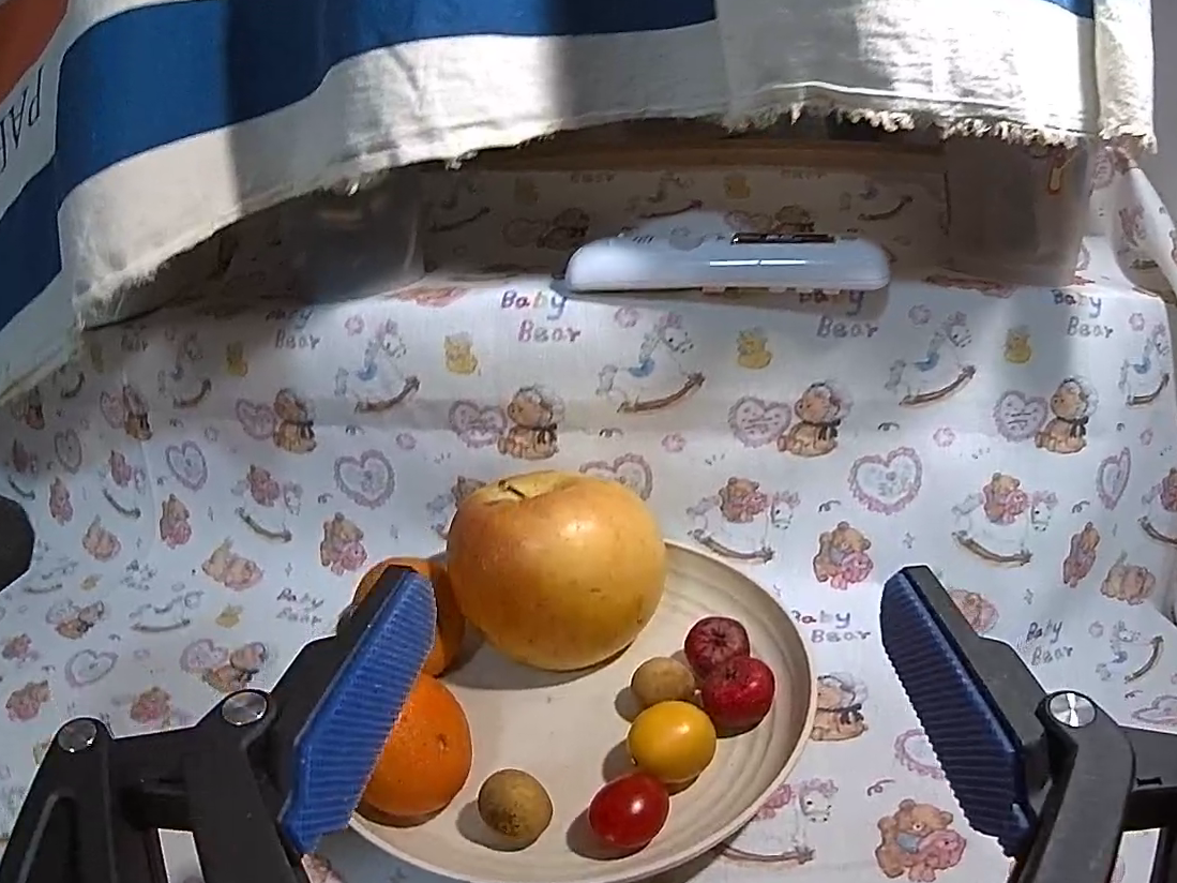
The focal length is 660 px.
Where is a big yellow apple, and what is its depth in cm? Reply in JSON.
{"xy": [554, 558], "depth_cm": 21.9}
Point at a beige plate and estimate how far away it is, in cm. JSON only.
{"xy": [560, 728], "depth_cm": 21.7}
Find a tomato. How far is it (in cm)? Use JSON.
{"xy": [625, 814], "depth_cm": 16.1}
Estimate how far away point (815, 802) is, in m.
0.185
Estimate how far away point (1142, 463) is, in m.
0.282
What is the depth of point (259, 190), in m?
0.243
